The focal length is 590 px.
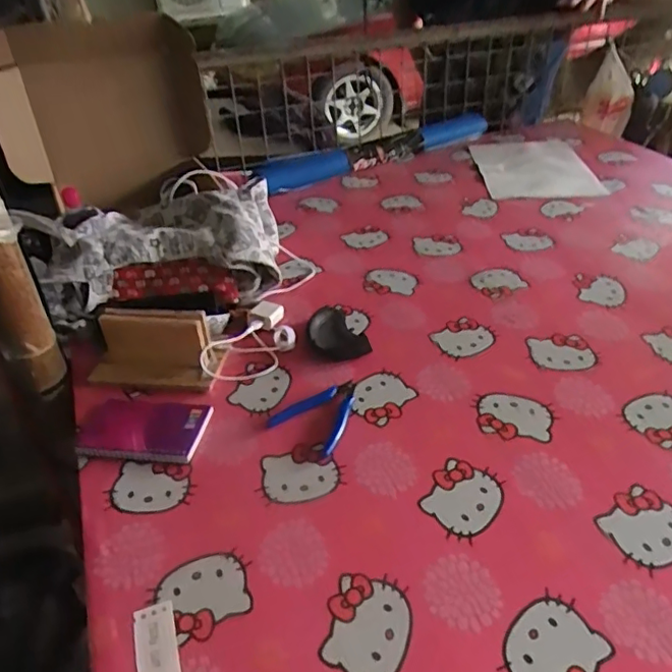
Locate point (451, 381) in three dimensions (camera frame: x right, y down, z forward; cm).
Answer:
(13.9, 5.5, 70.8)

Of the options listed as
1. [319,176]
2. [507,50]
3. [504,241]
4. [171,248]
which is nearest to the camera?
[171,248]

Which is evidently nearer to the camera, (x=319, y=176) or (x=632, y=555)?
(x=632, y=555)

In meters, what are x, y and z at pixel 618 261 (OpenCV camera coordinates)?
(0.439, -0.116, 0.911)

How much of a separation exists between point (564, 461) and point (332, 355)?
0.986ft

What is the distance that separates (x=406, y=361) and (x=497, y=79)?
985 mm

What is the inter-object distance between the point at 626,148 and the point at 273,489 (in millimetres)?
1164

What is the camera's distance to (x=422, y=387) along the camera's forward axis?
703 mm

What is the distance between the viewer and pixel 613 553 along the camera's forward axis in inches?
20.39

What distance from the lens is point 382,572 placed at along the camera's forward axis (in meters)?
0.513

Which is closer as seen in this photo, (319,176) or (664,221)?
(664,221)

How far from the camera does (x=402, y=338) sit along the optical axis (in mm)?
779

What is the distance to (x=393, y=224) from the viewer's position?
104.1 centimetres

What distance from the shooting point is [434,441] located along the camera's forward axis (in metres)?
0.633

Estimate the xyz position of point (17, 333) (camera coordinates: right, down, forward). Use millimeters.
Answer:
(-358, -3, 660)

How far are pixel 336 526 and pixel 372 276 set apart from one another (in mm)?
448

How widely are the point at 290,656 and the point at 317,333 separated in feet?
1.302

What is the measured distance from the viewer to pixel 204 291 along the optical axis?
83.4 cm

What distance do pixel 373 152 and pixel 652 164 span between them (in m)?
0.578

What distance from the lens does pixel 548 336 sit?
76.8 centimetres

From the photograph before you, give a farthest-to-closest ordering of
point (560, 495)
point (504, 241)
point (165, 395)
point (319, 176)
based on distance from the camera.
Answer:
point (319, 176) → point (504, 241) → point (165, 395) → point (560, 495)

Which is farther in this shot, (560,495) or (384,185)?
(384,185)

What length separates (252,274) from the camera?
2.728 ft
